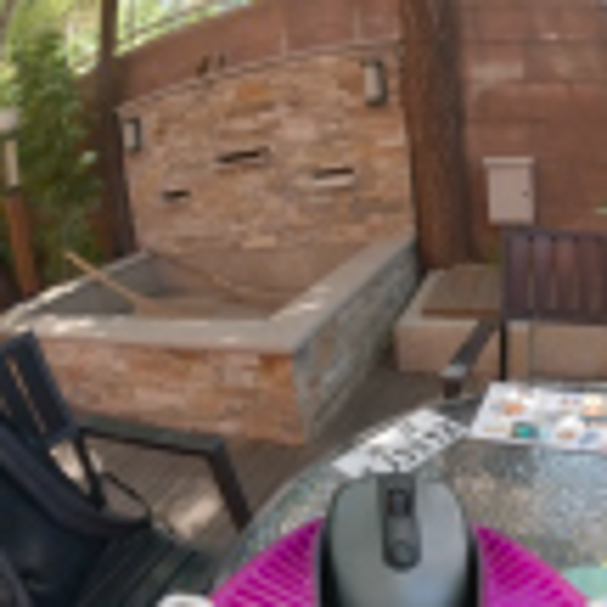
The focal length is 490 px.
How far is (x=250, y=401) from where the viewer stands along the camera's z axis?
199.3 cm

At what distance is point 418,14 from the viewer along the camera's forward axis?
2746mm

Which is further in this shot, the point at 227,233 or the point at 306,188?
the point at 227,233

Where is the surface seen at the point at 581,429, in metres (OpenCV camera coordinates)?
(0.370, 0.168, 0.569)

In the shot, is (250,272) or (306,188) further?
(250,272)

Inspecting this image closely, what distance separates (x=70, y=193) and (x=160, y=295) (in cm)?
128.4

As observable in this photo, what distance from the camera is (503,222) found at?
3.147m

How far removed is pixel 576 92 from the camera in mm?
2759

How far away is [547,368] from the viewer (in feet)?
7.044

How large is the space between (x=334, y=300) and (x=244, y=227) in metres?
1.937

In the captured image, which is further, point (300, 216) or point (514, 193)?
point (300, 216)

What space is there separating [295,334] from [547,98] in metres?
2.460

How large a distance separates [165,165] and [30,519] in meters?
3.766

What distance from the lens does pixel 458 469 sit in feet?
1.833

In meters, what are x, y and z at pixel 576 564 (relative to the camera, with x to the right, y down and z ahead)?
(0.255, 0.252, 0.371)

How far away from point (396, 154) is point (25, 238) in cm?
334.2

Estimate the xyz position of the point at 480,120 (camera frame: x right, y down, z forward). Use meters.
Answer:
(1.187, -1.314, 3.137)

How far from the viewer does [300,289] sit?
3.884m

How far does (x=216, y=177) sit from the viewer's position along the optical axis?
393.6cm

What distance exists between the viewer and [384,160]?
3286 mm

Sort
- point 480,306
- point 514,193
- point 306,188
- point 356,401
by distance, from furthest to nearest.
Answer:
point 306,188, point 514,193, point 480,306, point 356,401

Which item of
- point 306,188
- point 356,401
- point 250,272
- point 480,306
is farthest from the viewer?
point 250,272

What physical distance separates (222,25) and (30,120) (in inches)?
71.39
